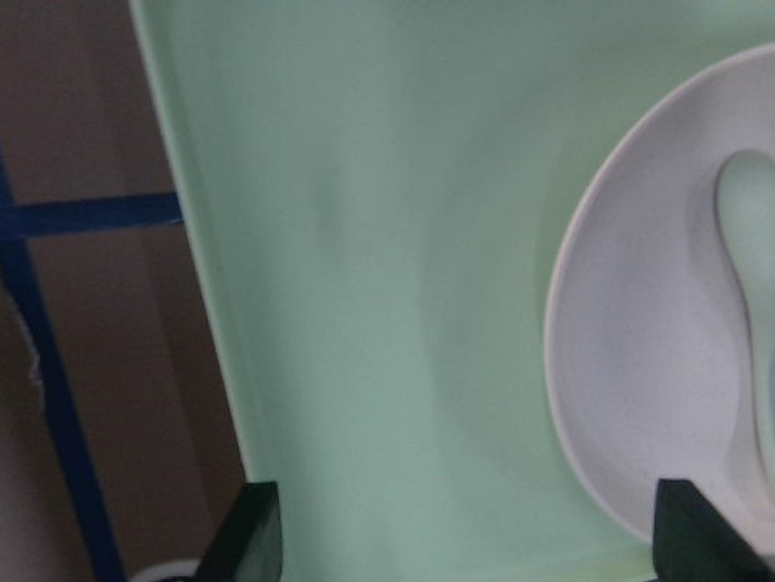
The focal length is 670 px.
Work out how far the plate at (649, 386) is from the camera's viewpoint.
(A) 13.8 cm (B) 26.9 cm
B
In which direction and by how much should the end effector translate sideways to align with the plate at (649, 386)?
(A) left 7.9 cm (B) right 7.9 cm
B
